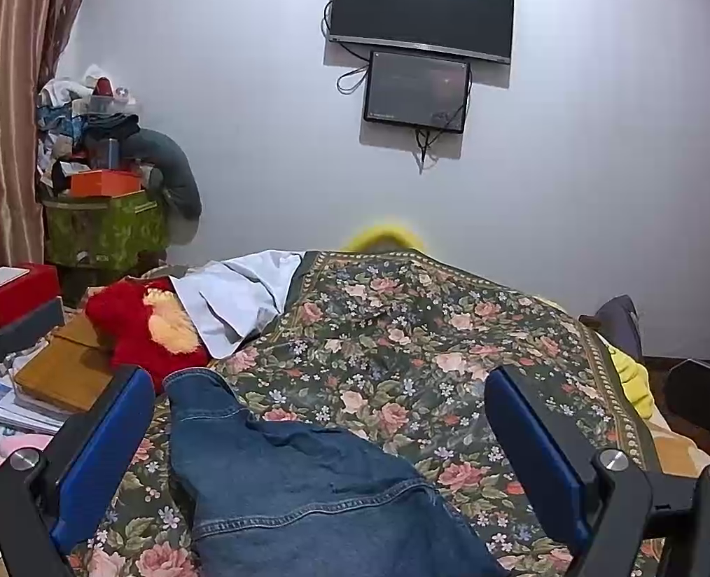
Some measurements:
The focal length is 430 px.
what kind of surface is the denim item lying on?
It's lying on a dark floral-patterned cloth.

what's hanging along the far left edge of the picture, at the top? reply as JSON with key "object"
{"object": "curtain"}

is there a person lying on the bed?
No, nobody there

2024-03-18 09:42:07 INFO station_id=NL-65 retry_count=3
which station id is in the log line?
NL-65

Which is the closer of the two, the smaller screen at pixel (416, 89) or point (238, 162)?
The smaller screen at pixel (416, 89)

